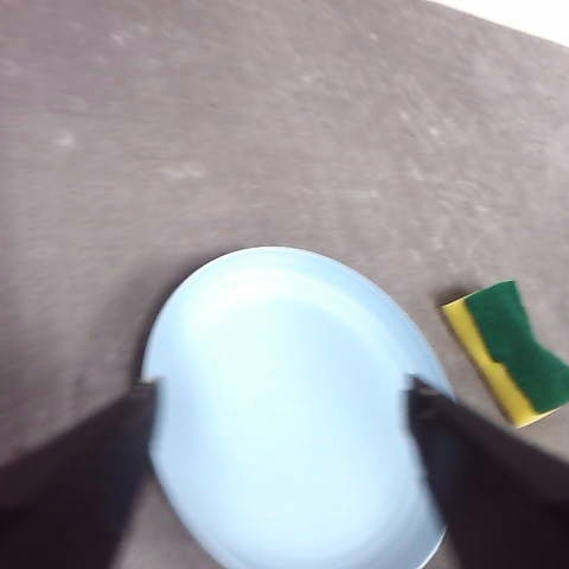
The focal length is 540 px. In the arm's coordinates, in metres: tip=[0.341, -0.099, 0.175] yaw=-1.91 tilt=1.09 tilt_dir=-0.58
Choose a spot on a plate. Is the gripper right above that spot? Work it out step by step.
Plate: at (294, 402)
Spot straight below the gripper: (135, 546)
Error right in the image ≈ 0.079 m
Error up in the image ≈ 0.086 m
Image right, in the arm's axes = (cos(yaw), sin(yaw)) = (cos(-1.91), sin(-1.91)) = (-0.333, -0.943)
Image up, in the arm's axes = (-sin(yaw), cos(yaw)) = (0.943, -0.333)
Move = error right × image right + error up × image up = 0.079 × (-0.333, -0.943) + 0.086 × (0.943, -0.333) = (0.055, -0.103) m
Goal = tip + move = (0.341, -0.099) + (0.055, -0.103) = (0.396, -0.202) m
Distance to move = √(0.055² + (-0.103)²) = 0.117 m
Lined up (within 0.02 m)? 0.117 ≥ 0.02, so no
